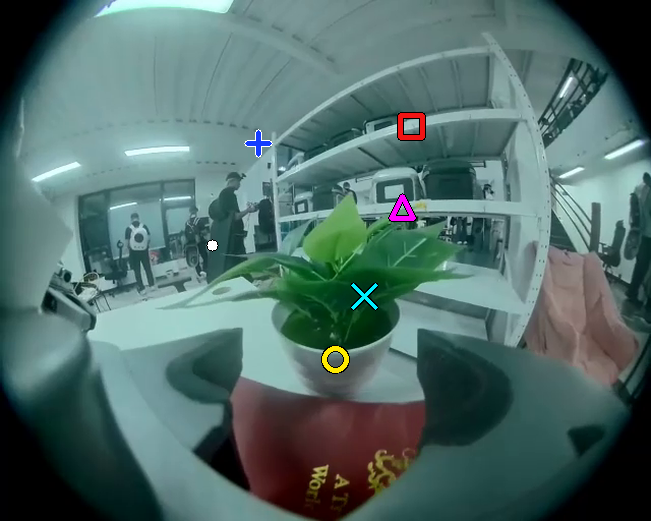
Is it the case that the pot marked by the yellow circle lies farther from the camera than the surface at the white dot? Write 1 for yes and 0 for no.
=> 0
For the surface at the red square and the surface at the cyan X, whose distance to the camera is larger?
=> the surface at the red square
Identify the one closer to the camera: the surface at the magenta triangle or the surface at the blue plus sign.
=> the surface at the magenta triangle
